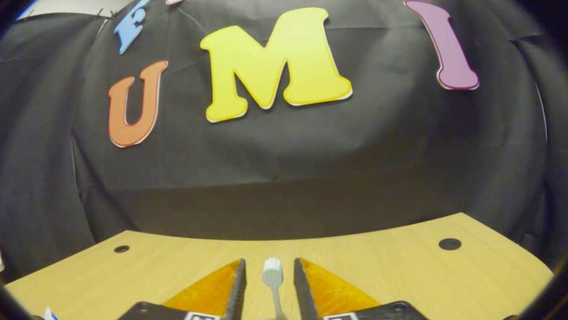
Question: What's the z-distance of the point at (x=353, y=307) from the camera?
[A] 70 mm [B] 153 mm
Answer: A

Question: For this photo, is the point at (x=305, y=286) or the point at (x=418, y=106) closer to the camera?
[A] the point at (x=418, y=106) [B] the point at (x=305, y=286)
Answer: B

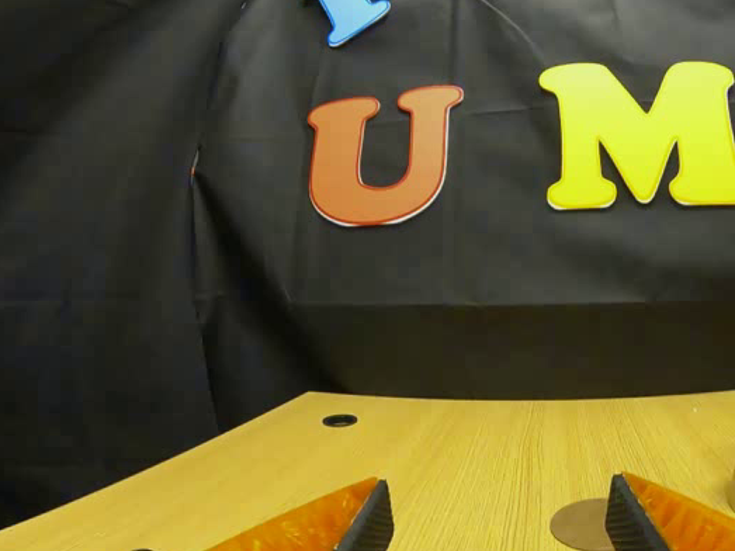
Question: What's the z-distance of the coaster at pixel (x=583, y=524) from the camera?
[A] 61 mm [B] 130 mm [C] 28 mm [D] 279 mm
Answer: D

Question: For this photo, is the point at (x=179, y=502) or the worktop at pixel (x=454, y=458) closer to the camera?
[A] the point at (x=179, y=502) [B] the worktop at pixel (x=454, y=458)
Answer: A

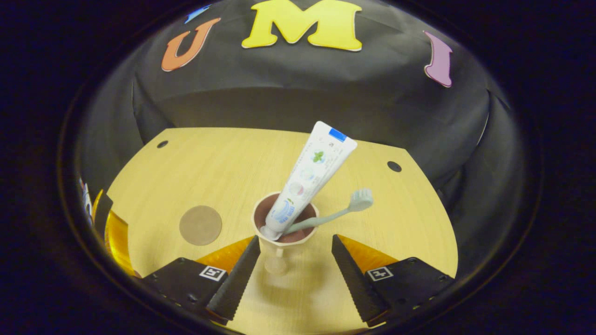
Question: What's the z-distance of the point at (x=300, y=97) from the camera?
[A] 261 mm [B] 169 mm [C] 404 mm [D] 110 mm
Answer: C

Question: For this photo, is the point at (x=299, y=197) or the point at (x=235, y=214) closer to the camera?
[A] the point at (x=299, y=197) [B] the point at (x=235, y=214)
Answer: A

